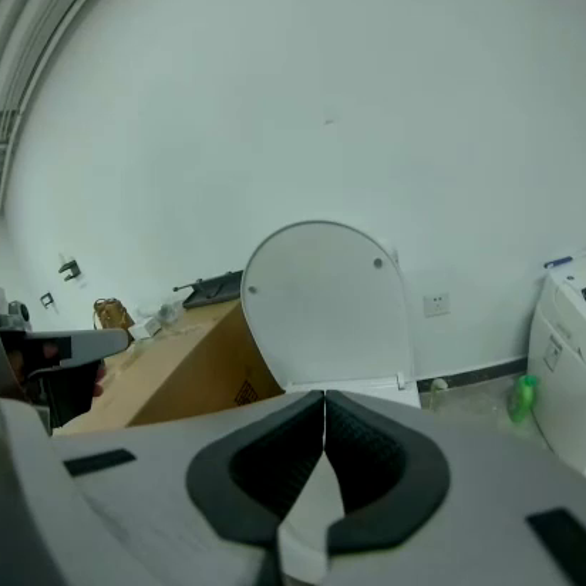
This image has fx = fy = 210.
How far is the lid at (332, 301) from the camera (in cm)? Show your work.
Physical span ≈ 35.3 cm
Opposite edges: (244, 309), (403, 295)
Span in the image = √((403 − 244)² + (309 − 295)²) = 160 px
Depth = focal length × physical span / span in the image = 210 × 35.3 / 160 = 46.3 cm
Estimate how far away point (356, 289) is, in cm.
42.2
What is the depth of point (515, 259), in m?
0.547
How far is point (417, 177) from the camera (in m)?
0.514
